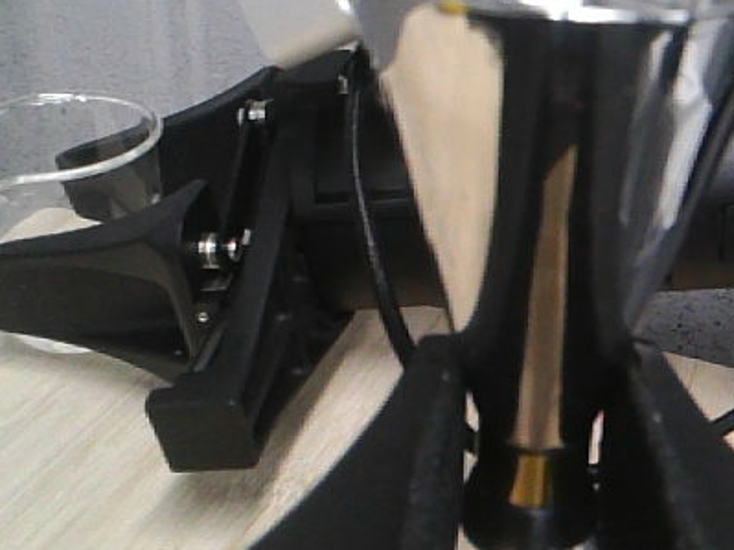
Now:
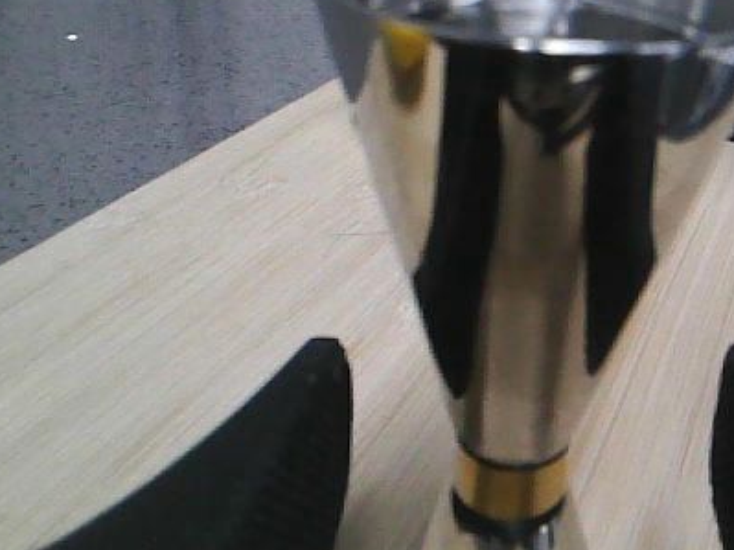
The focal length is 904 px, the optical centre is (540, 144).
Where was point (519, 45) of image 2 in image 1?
moved
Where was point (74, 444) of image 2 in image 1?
out of view
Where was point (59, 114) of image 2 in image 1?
out of view
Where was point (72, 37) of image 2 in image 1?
out of view
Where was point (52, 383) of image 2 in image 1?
out of view
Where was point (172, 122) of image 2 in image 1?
out of view
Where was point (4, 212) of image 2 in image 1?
out of view
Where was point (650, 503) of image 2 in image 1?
out of view
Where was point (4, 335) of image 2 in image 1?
out of view
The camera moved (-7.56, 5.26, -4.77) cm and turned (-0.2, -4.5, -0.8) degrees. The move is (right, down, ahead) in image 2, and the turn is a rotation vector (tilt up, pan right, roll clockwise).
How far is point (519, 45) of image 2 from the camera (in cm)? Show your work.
In image 1: it moved, so can't triangulate
Depth ≈ 7.2 cm
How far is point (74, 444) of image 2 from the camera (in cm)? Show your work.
In image 1: out of view, so can't triangulate
Depth ≈ 18.4 cm
